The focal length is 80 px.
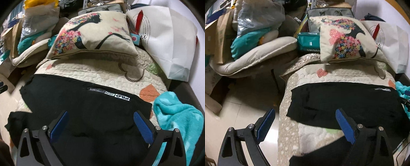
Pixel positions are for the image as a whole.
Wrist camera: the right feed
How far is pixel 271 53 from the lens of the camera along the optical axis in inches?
11.14

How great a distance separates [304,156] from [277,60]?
0.343 metres

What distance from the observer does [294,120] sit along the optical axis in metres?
0.200

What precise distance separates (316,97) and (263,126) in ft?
0.595

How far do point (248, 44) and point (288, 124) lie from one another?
0.378 metres

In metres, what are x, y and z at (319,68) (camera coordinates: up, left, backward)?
(0.056, -0.048, -0.326)

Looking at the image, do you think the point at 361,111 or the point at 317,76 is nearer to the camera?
the point at 361,111

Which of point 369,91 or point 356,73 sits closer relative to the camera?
point 369,91

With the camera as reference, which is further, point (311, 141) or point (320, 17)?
point (320, 17)

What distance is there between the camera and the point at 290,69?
13.43 inches

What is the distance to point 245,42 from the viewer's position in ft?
0.870

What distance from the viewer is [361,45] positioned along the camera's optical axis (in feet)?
0.860

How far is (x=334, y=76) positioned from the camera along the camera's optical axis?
0.306 m

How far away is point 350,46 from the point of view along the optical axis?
0.877 ft

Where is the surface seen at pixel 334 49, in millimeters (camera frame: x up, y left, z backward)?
(126, -99, -276)

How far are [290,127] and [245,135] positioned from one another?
0.167 m

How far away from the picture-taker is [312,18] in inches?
15.23
